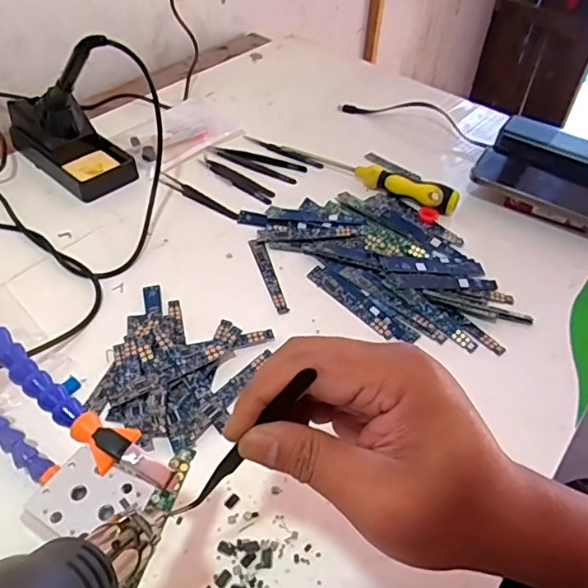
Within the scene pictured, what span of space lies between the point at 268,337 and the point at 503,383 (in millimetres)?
198

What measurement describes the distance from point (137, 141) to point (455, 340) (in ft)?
1.387

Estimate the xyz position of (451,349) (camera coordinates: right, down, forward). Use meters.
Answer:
(0.134, 0.048, 0.465)

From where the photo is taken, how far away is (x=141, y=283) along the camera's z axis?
1.611 ft

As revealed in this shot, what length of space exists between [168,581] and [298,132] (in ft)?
1.824

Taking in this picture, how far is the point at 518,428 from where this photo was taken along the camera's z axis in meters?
0.431

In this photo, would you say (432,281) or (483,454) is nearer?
(483,454)

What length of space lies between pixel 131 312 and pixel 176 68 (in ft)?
1.711

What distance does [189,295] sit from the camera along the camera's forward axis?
1.594ft

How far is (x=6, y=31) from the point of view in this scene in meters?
0.636

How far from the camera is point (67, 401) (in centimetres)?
29.5

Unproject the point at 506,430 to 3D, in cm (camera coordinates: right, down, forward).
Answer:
(16.9, 10.8, 43.4)

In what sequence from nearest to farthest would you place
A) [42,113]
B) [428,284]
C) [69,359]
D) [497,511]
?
[497,511]
[69,359]
[428,284]
[42,113]

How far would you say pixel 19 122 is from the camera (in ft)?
1.996

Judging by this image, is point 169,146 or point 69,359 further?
point 169,146

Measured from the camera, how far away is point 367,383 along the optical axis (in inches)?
8.58

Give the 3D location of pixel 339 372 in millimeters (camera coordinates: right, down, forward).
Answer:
(18, 32, 221)

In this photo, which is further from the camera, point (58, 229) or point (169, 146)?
point (169, 146)

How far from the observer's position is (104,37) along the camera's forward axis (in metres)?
0.467

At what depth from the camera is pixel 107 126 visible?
2.240 feet

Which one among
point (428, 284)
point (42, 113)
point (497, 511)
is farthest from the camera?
point (42, 113)

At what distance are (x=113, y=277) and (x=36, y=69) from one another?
0.365 meters

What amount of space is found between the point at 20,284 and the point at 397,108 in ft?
1.665
